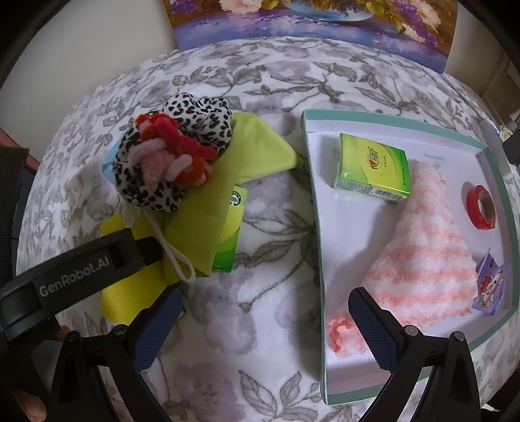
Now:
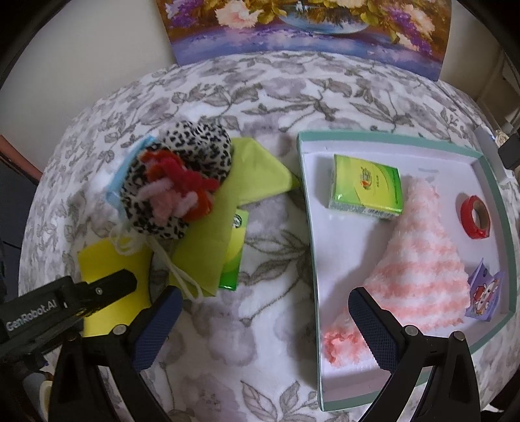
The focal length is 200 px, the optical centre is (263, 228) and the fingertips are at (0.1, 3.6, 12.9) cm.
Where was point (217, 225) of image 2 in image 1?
[214, 200]
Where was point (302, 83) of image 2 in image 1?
[306, 66]
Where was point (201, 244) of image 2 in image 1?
[195, 219]
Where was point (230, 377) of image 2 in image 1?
[228, 367]
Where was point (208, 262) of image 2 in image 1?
[203, 239]
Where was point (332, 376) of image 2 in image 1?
[337, 367]
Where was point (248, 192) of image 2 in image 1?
[250, 168]
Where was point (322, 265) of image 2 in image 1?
[328, 248]
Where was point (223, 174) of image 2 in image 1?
[222, 146]
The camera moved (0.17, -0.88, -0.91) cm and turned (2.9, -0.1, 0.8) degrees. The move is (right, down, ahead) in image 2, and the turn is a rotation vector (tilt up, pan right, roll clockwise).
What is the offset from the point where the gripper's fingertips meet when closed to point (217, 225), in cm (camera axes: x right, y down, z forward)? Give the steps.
Same point in image 1: (214, 200)
Lens distortion: too large to triangulate
Estimated depth: about 13.1 cm
Right of the camera = (x - centre x) * depth / focal length = (217 - 263) * 13.1 / 200 = -3.0 cm
Down from the camera = (y - centre y) * depth / focal length = (225 - 228) * 13.1 / 200 = -0.2 cm
Offset = (right, down, depth) - fingertips = (-3.0, -0.2, 13.1) - (0.1, 3.6, 12.9) = (-3.1, -3.8, 0.2) cm
Between the fingers? no
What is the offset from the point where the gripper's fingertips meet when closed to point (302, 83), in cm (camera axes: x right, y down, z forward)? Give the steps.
Same point in image 1: (306, 66)
Lens distortion: too large to triangulate
Estimated depth: about 21.0 cm
Right of the camera: about 5.1 cm
Down from the camera: about -19.2 cm
Offset = (right, down, depth) - fingertips = (5.1, -19.2, 21.0) - (0.1, 3.6, 12.9) = (5.0, -22.8, 8.1) cm
Between the fingers? no
